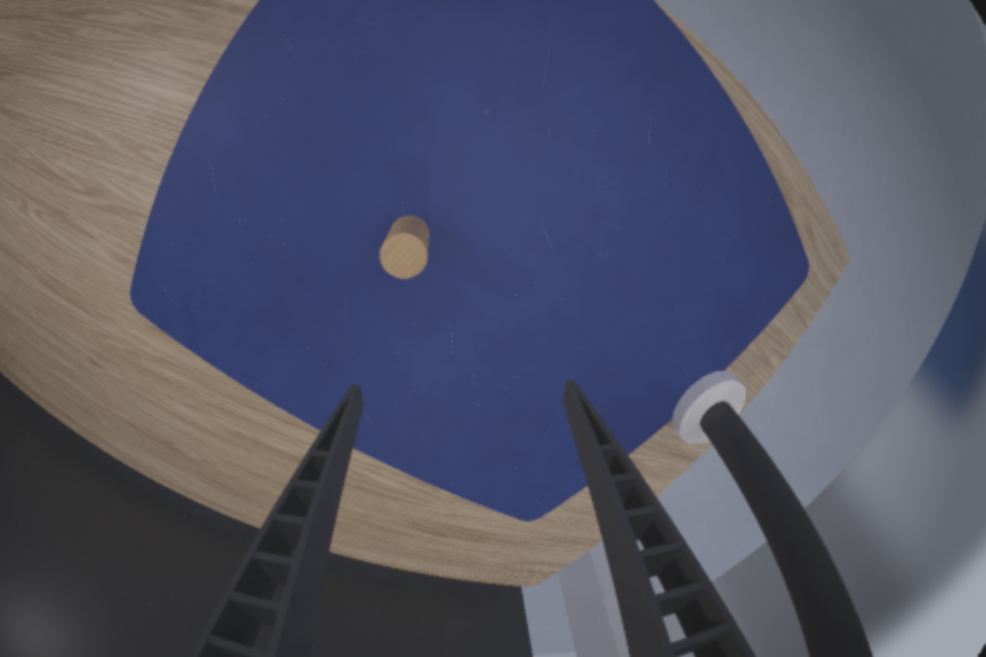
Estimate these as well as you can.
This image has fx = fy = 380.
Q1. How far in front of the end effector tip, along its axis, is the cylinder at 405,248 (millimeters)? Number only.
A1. 111

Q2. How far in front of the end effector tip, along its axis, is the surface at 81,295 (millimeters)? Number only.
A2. 143

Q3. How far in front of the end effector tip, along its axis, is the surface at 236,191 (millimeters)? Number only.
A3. 152

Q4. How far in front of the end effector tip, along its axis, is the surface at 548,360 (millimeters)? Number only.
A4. 163

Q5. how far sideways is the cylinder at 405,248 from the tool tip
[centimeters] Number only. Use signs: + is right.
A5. -3.1

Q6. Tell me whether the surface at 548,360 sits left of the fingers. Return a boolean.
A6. False

